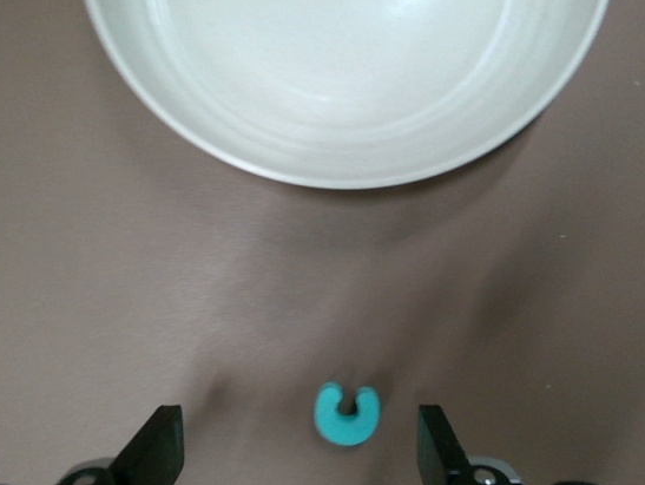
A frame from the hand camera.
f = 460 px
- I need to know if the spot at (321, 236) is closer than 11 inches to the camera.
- yes
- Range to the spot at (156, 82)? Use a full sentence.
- The spot at (156, 82) appears at a camera distance of 6.7 inches.
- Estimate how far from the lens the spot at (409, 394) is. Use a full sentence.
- The spot at (409, 394) sits 7.2 inches from the camera.
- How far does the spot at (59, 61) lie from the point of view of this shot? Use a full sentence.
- The scene depth at the spot at (59, 61) is 7.6 inches.
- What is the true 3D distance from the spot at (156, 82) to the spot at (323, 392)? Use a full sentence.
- The distance from the spot at (156, 82) to the spot at (323, 392) is 5.3 inches.
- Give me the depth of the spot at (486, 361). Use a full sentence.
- Seen from the camera, the spot at (486, 361) lies at a depth of 7.2 inches.
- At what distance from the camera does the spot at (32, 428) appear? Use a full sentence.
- The spot at (32, 428) is at a depth of 7.2 inches.
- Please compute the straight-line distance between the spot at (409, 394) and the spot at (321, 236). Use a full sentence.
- The 3D distance between the spot at (409, 394) and the spot at (321, 236) comes to 2.9 inches.
